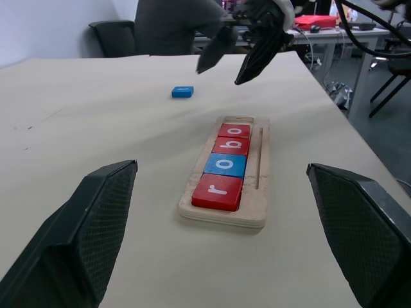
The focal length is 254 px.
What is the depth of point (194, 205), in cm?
18.1
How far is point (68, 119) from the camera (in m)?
0.351
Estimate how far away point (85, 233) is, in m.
0.060
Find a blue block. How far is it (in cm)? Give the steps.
Location: (183, 92)
Opposite edges: (171, 92), (193, 92)
Apparent size = 193 - 171 = 22 px
Actual size ~ 3.5 cm
Distance = focal length * actual size / apparent size = 254 * 3.5 / 22 = 40.4 cm
